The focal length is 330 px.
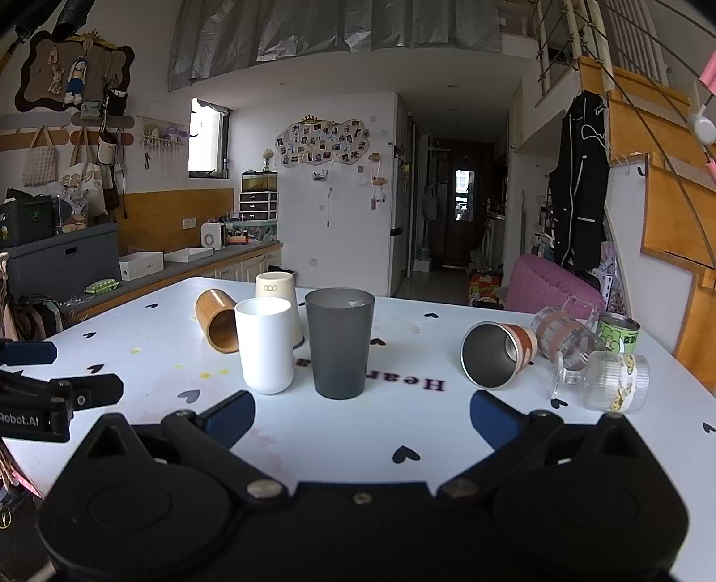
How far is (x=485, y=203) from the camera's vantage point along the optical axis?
4380 millimetres

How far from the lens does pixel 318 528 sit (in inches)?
1.82

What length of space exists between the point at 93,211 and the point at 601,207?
246.7 cm

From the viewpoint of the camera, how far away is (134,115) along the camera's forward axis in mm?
1658

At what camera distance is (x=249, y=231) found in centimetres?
283.6

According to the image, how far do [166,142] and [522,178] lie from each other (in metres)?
2.876

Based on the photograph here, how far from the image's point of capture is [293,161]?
2834 mm

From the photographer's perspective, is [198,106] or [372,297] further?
[198,106]

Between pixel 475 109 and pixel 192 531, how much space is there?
135.93 inches

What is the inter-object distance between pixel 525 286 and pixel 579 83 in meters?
0.848

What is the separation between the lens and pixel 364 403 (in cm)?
35.6

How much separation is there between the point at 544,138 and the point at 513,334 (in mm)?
1894

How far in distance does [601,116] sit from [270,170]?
2828mm

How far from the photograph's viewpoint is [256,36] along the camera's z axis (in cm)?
161.6

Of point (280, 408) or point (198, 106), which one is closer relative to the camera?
point (280, 408)

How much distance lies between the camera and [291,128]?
2.736 metres

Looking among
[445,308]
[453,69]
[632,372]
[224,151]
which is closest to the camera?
[632,372]

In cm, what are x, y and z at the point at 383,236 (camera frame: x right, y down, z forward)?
(15.8, -64.9, 286.3)

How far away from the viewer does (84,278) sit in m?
1.299

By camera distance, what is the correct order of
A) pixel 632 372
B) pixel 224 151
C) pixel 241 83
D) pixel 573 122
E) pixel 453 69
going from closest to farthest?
pixel 632 372 → pixel 573 122 → pixel 453 69 → pixel 241 83 → pixel 224 151

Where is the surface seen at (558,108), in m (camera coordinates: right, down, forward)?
(0.872, -0.914, 1.107)

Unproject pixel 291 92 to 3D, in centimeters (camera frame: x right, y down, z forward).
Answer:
(-65.1, -191.6, 242.6)
